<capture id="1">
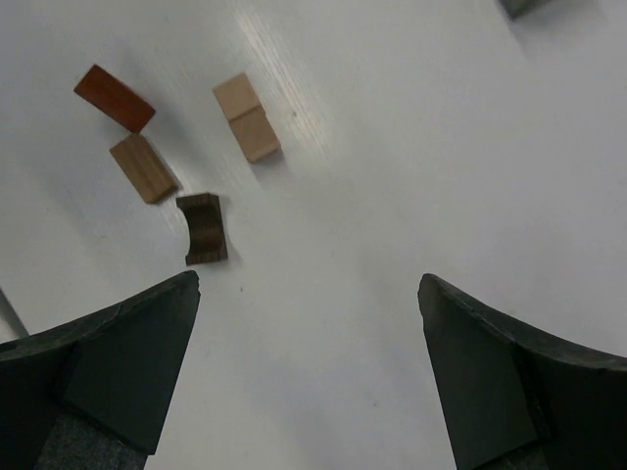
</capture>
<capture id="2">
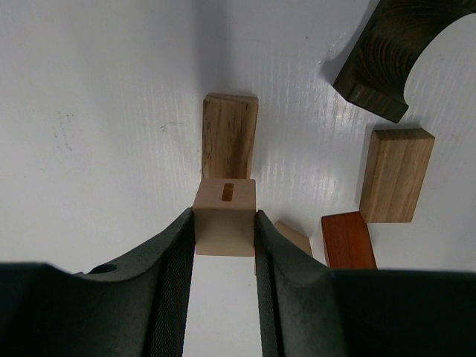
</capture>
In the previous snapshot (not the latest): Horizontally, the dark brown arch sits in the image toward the left.
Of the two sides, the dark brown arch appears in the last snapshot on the right.
